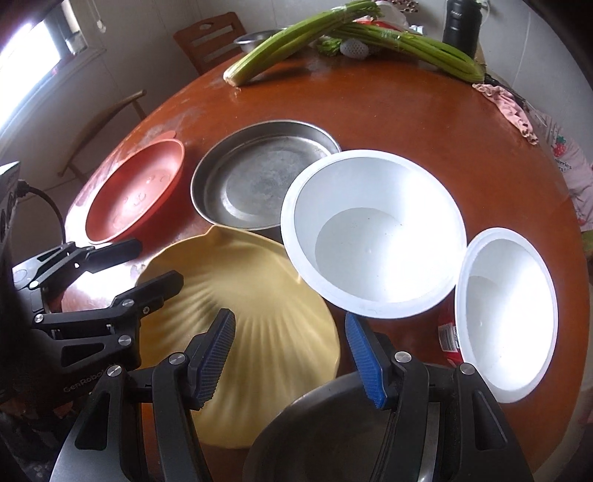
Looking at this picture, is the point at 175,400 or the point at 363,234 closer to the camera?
the point at 175,400

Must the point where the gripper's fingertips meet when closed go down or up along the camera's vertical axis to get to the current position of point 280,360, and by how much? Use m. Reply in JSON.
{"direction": "down", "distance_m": 0.028}

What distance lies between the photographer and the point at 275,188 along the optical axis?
0.196m

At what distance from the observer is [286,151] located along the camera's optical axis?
0.704 ft

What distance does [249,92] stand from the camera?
29.8 centimetres

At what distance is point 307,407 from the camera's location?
0.086 metres

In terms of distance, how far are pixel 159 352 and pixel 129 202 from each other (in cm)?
18.6

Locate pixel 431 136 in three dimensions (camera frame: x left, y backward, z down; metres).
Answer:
(-0.170, -0.213, -0.142)

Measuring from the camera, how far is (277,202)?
0.620 ft

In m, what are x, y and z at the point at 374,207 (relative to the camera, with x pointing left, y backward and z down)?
(-0.063, -0.166, -0.036)

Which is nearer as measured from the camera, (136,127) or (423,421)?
(423,421)

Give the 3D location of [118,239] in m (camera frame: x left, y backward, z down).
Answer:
(0.168, -0.175, -0.014)

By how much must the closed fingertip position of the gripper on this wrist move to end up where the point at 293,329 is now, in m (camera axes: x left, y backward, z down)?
(0.000, -0.005, 0.009)

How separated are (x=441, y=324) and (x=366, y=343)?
0.256ft

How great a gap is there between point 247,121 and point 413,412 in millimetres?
315

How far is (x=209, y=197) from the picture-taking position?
19.9 centimetres

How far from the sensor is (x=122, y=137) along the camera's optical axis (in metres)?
0.727

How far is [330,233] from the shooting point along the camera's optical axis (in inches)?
6.45

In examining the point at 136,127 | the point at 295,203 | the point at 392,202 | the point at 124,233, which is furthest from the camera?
the point at 136,127

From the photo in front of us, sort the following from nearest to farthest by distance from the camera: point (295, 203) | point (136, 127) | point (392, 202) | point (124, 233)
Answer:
point (295, 203) → point (392, 202) → point (124, 233) → point (136, 127)

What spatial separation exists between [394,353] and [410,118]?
0.949ft

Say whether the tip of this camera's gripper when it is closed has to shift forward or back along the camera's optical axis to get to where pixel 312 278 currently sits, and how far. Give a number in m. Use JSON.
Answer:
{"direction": "back", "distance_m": 0.025}

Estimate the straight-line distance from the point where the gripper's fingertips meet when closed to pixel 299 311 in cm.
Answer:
0.8

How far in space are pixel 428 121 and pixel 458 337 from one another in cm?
28.1

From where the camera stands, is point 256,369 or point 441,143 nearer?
point 256,369

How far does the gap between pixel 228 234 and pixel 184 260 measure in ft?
0.131

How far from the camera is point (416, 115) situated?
23.4 centimetres
